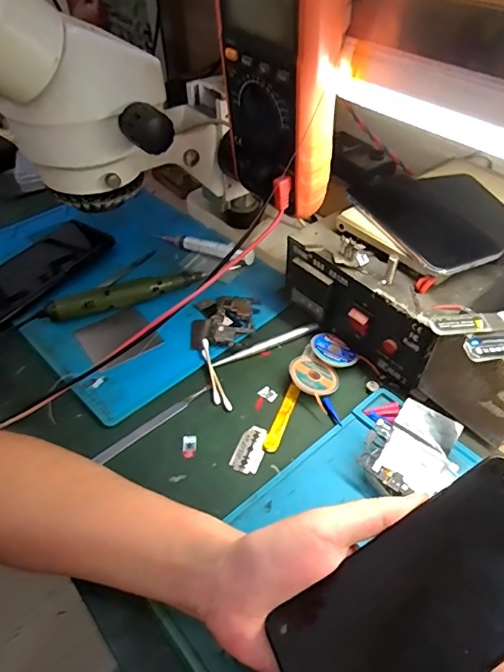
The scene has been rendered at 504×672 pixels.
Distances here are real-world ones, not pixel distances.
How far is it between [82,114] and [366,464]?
0.330 m

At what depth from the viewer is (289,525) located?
0.836 feet

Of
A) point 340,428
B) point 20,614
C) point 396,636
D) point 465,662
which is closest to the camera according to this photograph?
point 465,662

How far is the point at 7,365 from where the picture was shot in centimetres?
44.2

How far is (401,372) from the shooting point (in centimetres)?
39.8

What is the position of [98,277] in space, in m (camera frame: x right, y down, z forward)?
(-0.170, -0.065, 0.534)

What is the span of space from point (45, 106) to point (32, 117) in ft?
0.055

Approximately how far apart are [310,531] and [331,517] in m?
0.014

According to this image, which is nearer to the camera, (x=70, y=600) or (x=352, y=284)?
(x=352, y=284)

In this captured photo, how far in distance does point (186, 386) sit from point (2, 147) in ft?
1.638

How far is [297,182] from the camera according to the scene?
0.343m

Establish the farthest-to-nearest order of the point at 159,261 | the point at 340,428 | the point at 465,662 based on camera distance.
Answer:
the point at 159,261
the point at 340,428
the point at 465,662

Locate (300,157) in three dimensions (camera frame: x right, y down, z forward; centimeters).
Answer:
(3.4, -12.3, 32.8)

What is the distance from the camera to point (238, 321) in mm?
473

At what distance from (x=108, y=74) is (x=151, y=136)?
0.048 meters

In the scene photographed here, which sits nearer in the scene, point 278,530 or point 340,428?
point 278,530

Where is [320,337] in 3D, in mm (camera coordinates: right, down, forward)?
(65, 2, 443)

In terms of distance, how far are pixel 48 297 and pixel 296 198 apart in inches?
11.56

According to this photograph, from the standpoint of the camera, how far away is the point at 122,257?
0.559 m

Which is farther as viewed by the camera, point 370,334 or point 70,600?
point 70,600

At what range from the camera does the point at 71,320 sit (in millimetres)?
477

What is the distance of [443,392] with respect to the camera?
0.385 meters

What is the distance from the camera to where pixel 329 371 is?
426 mm
